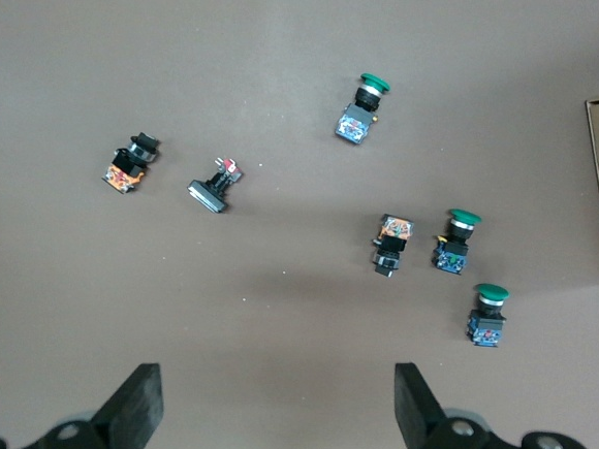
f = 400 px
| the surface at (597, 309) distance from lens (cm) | 53.4 |
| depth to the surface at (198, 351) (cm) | 56.3 |
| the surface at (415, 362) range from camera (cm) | 55.5 |
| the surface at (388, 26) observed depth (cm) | 48.3 |
